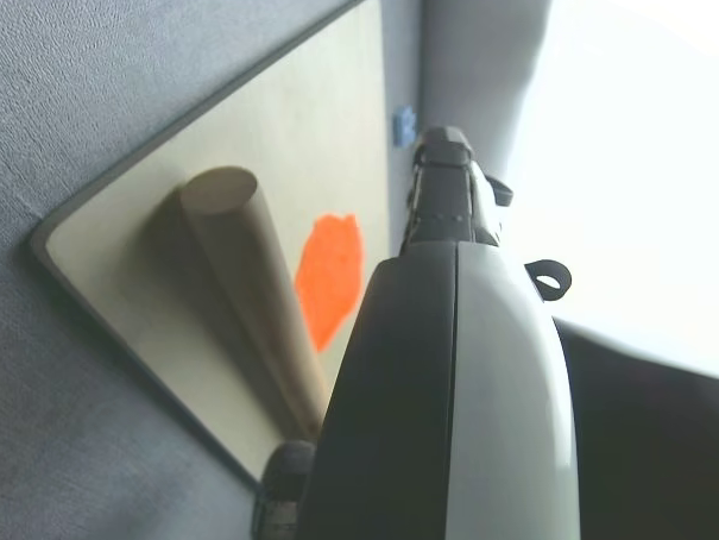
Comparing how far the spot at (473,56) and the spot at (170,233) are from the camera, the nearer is the spot at (170,233).
